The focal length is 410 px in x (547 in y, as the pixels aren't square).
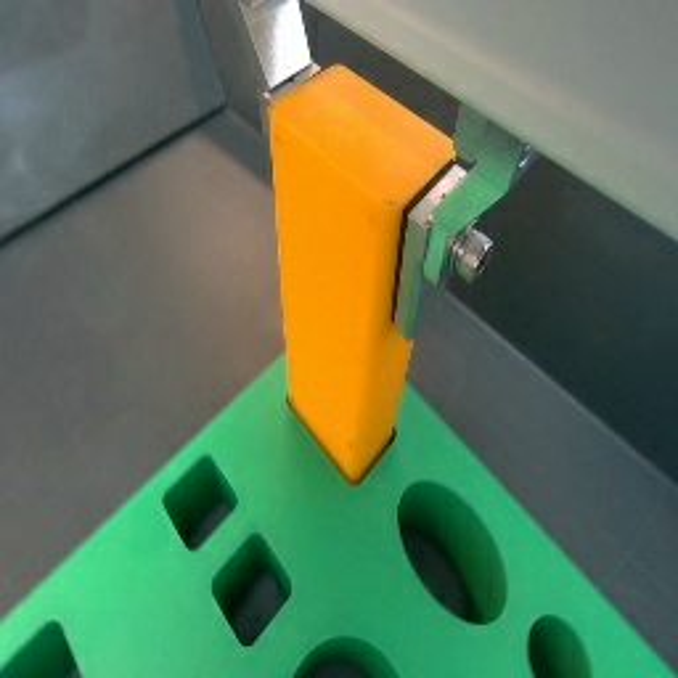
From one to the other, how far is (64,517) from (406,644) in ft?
0.636

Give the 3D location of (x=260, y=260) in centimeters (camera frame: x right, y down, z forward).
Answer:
(-5.6, -4.7, 33.1)

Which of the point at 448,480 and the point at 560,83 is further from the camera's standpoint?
the point at 448,480

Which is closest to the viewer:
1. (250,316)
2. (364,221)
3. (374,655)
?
(364,221)

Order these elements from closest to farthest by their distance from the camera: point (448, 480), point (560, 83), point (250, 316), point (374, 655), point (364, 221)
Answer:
point (560, 83) → point (364, 221) → point (374, 655) → point (448, 480) → point (250, 316)

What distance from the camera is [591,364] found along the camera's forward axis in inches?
10.76

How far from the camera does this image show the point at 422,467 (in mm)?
207

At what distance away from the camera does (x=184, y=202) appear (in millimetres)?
358

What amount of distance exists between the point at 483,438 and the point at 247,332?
0.171 meters

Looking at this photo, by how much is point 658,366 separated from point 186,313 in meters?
0.311

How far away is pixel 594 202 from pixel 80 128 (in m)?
0.397

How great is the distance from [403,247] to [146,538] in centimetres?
14.7

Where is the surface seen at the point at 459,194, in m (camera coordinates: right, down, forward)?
(0.031, -0.027, 0.101)

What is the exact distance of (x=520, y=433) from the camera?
274 millimetres

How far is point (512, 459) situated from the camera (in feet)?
0.869

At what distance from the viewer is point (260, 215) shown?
356mm

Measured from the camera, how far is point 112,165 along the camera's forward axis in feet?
1.205

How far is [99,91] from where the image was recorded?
362 millimetres

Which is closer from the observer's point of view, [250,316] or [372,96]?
[372,96]

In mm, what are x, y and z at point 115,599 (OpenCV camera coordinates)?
(-88, 80, 167)

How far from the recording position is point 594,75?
61 millimetres

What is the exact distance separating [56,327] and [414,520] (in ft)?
0.860
